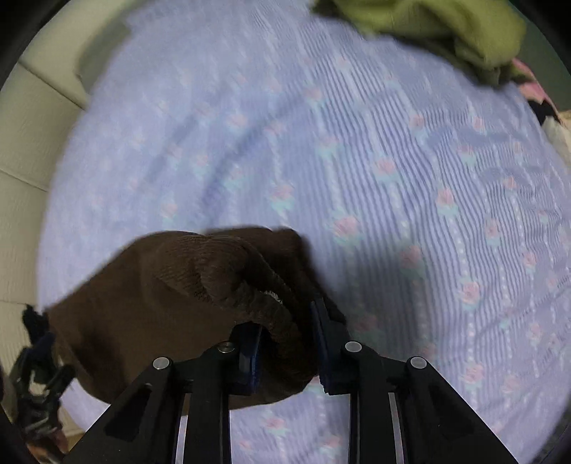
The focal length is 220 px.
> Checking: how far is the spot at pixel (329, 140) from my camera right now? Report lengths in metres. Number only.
0.194
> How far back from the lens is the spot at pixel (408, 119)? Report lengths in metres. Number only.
0.176
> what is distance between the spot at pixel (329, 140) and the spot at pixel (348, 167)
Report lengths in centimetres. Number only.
3.6
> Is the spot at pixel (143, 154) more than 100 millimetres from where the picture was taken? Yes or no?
yes
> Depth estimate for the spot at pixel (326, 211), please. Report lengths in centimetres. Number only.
18.6
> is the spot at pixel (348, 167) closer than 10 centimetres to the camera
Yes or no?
no
